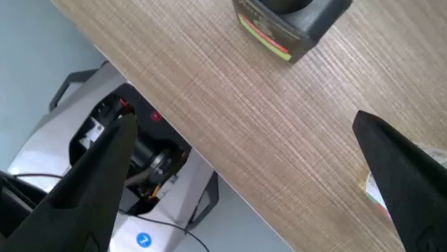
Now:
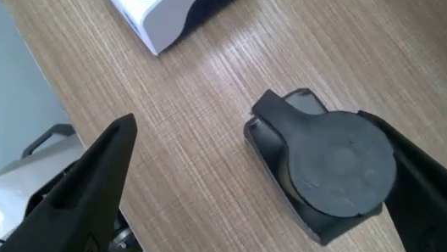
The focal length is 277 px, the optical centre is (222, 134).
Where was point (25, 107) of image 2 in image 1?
[36, 67]
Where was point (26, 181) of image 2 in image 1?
[61, 130]
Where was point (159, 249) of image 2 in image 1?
[187, 124]
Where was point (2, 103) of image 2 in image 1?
[13, 68]
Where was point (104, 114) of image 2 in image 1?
[112, 20]
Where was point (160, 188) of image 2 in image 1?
[176, 74]
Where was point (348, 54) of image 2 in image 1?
out of view
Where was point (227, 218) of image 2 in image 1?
[237, 87]
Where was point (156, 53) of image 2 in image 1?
out of view
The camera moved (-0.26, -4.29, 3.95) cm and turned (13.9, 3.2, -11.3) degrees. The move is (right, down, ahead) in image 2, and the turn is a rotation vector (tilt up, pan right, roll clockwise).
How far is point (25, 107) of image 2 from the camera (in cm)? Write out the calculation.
Match in image 1: (36, 67)
Lens distortion: small
With the camera's turn undone = (36, 67) rotated by (-13.9, -3.2, 11.3) degrees = (32, 98)
Shift in y = 98 - 107 = -9 px, too small to triangulate
Depth ≈ 105.0 cm
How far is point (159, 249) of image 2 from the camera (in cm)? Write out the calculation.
Match in image 1: (187, 124)
Lens distortion: small
With the camera's turn undone = (187, 124) rotated by (-13.9, -3.2, 11.3) degrees = (166, 183)
Shift in y = 183 - 249 = -66 px
Pixels from centre = 183 - 134 = 49 px
Depth = (focal length × move down - pixels from centre × move ahead) / shift = (277 × (-4.29) - 49 × 3.95) / (-66) = (-1188.33 - 193.55) / (-66) = -1381.88 / (-66) = 20.9 cm
